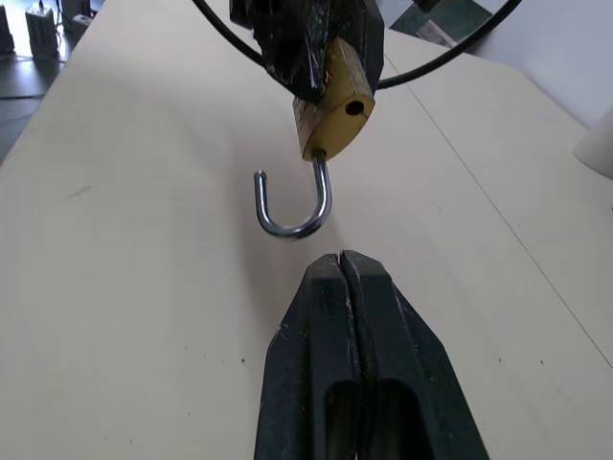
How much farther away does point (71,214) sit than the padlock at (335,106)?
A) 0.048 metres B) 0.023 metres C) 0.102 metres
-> C
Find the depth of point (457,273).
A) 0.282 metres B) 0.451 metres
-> A
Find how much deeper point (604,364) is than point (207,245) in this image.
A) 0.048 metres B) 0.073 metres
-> A
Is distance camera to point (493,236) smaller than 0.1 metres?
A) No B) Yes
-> A
